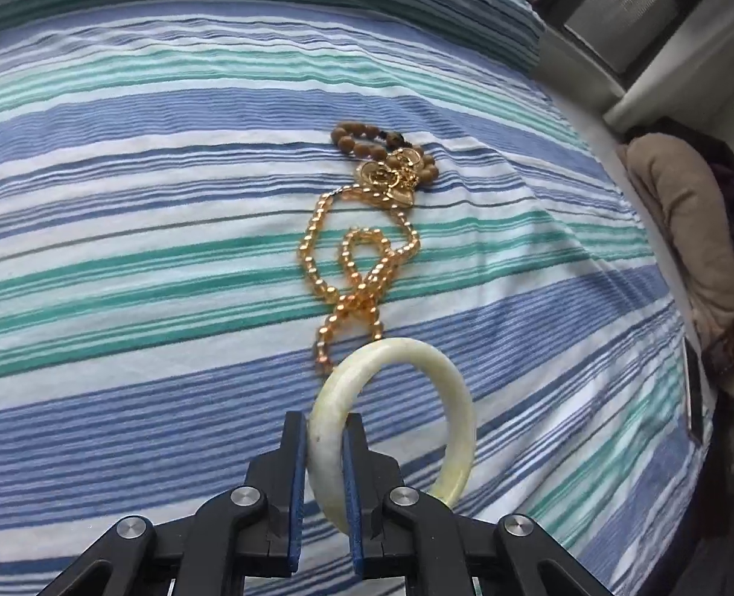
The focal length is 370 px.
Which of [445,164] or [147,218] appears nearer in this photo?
[147,218]

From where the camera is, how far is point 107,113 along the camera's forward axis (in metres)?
0.184

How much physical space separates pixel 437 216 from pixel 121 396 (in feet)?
0.722

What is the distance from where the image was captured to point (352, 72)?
1.022 feet

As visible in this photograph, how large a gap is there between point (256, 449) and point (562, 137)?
59.5 cm

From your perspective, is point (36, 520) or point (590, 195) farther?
point (590, 195)

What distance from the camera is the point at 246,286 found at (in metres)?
0.173

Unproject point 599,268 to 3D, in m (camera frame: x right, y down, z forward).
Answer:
(0.238, -0.035, 0.327)

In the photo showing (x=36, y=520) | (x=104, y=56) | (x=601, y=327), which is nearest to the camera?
(x=36, y=520)

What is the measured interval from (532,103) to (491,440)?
0.546 metres

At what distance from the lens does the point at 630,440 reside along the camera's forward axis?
0.837 feet

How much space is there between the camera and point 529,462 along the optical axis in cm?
19.6

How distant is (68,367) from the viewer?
4.72 inches

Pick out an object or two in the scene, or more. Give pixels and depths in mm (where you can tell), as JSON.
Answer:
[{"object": "bead chain", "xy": [359, 273]}, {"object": "bangle", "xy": [419, 376]}, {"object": "bed sheet", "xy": [81, 291], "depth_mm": 136}, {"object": "brown beads", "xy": [359, 134], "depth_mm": 255}]

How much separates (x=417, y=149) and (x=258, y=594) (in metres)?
0.298

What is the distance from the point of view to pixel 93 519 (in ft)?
0.321

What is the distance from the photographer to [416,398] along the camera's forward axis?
0.184m

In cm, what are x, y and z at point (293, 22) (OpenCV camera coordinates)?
(-6.9, -31.2, 32.9)
